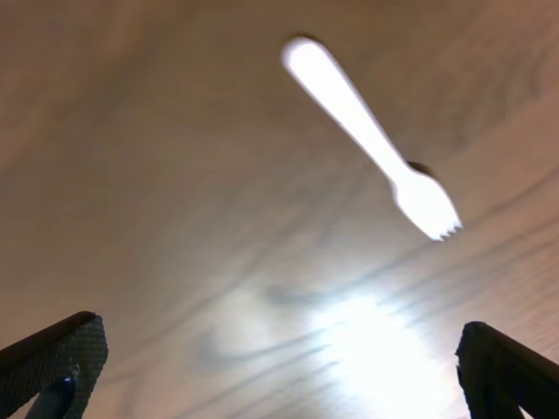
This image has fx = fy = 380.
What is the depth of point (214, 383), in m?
0.292
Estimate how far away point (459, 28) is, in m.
0.220
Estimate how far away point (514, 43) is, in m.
0.221
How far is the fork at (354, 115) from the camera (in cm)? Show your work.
Real size ≈ 16.1 cm
Edges: (292, 39), (450, 233)
Apparent size = √((450 - 292)² + (233 - 39)²) = 250 px
Depth = focal length · real size / apparent size = 380 · 16.1 / 250 = 24.5 cm
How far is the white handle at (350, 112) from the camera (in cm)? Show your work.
Real size ≈ 10.8 cm
Edges: (291, 41), (403, 175)
Apparent size = √((403 - 291)² + (175 - 41)²) = 175 px
Depth = focal length · real size / apparent size = 380 · 10.8 / 175 = 23.5 cm
